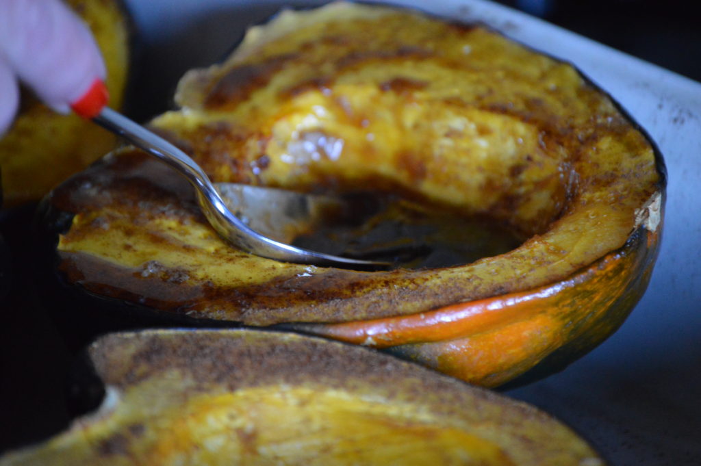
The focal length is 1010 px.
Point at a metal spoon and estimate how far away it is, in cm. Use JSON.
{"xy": [237, 201], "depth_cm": 24.6}
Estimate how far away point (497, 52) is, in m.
0.265
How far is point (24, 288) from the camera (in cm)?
29.2
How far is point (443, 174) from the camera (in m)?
0.267
